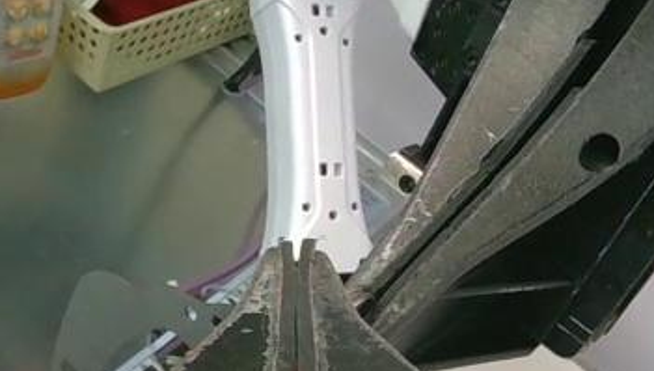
From the camera's point of view, is the surface at (625,336) more than 1600 mm away? Yes or no?
No.
From the camera's point of view, is the surface at (492,194) more than 90 mm away? Yes or no?
Yes.
From the camera's point of view, is the surface at (457,207) more than 300 mm away? Yes or no?
No.
From the camera's point of view, is the surface at (207,206) more than 1000 mm away? Yes or no?
No.
